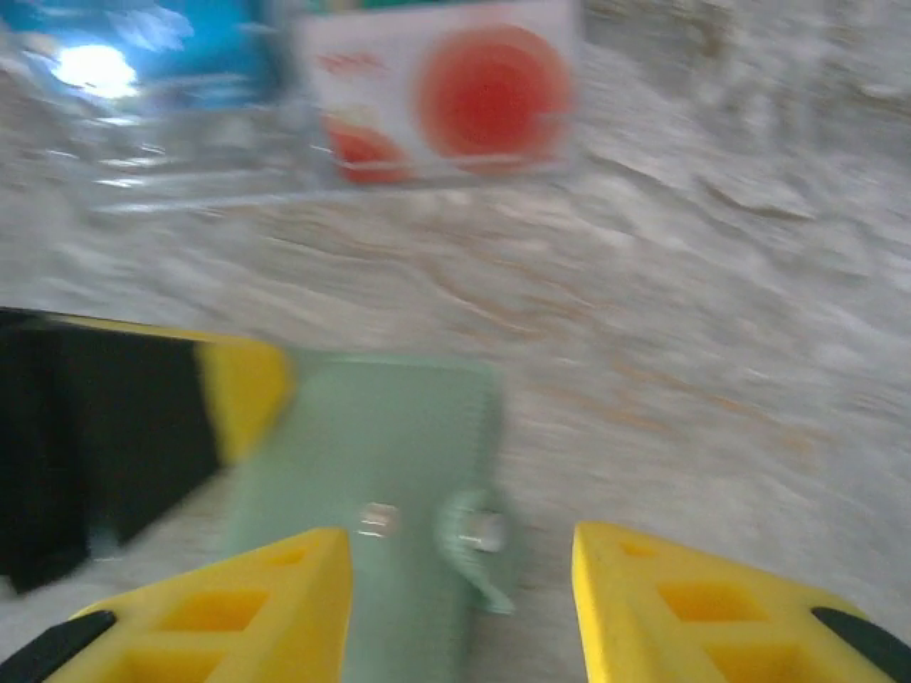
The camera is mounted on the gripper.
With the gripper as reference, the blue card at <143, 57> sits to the left.
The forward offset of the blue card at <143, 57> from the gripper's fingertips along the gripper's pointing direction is 5.8 in.
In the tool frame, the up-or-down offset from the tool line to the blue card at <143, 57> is 3.1 in up.
